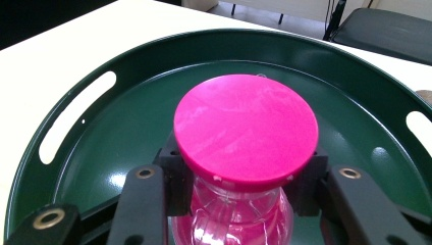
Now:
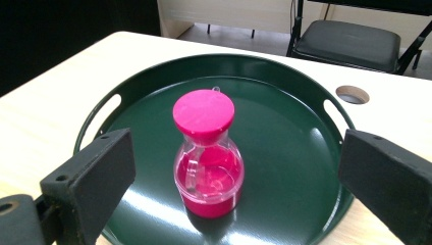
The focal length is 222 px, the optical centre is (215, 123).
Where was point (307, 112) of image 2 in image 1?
[374, 125]
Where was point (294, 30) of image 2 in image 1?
[334, 16]
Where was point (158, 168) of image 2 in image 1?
hidden
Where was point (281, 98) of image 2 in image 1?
[335, 100]
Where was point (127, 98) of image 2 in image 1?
[125, 78]
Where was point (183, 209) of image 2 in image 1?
out of view
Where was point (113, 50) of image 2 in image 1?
[121, 16]
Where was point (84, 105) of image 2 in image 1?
[72, 81]
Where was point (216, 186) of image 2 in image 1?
out of view
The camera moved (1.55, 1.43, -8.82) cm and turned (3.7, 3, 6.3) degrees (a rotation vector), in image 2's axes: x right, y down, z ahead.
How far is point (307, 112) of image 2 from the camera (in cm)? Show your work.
In image 1: (374, 125)
Lens distortion: small
Corrected for the turn = (374, 125) rotated by (-3.7, -3, -6.3) degrees = (357, 123)
Shift in x = 357 - 307 = 50 px
Pixels from centre = 357 - 215 = 142 px
Depth = (focal length × move right - pixels from centre × move ahead) / shift = (222 × 1.55 - 142 × (-8.82)) / 50 = (344.1 - (-1252.44)) / 50 = 1596.54 / 50 = 31.9 cm
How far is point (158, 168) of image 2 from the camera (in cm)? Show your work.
In image 1: hidden, so can't triangulate
Depth by eye ≈ 26.1 cm
